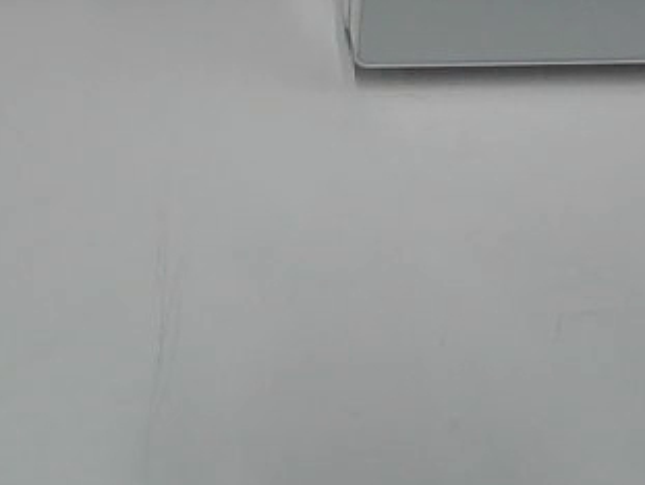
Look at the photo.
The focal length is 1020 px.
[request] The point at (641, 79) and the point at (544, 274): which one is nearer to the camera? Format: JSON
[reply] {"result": "point at (544, 274)"}
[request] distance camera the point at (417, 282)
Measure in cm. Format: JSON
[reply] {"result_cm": 46}
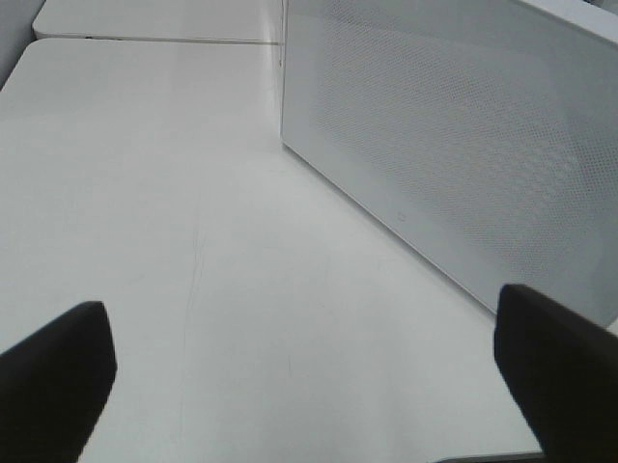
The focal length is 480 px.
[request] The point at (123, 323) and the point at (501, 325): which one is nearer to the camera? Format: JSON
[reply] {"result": "point at (501, 325)"}
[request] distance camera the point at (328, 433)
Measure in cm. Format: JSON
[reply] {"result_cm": 35}
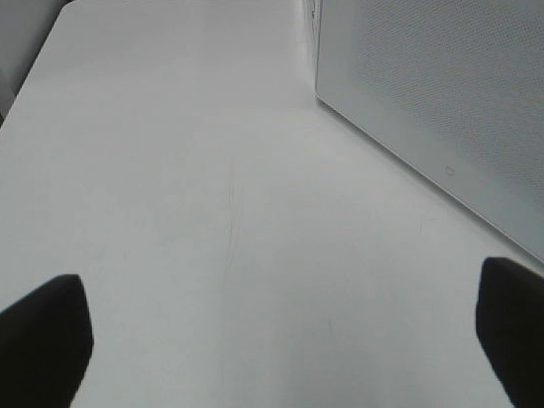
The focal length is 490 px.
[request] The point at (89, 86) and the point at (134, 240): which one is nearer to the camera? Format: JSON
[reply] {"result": "point at (134, 240)"}
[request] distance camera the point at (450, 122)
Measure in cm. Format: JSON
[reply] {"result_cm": 41}
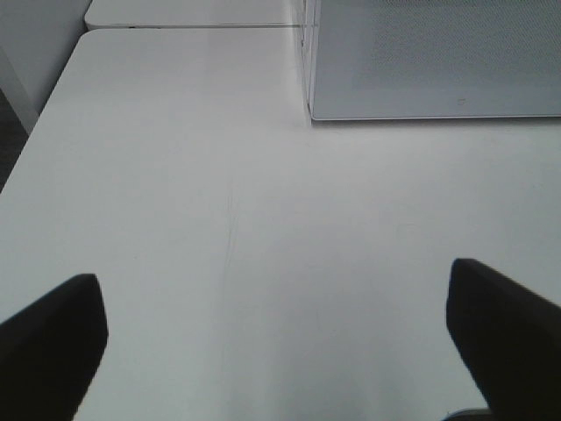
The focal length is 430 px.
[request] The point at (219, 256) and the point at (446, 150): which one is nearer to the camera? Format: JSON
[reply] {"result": "point at (219, 256)"}
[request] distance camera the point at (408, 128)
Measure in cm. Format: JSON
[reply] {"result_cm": 55}
